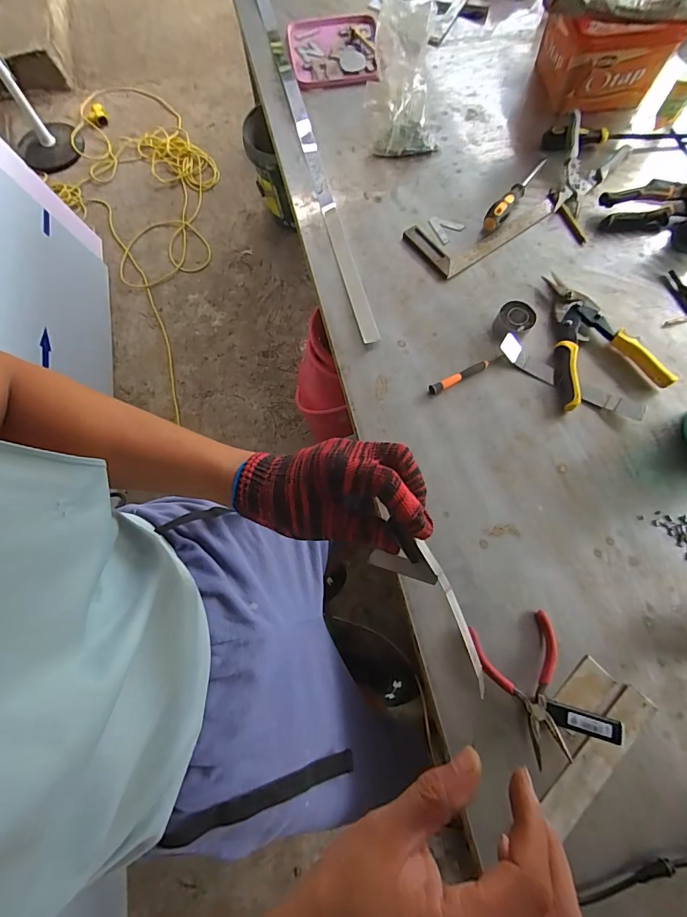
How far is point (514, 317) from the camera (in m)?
0.60
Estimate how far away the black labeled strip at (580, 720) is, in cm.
45.8
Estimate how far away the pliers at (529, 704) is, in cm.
47.3
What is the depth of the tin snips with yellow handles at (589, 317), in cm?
61.0
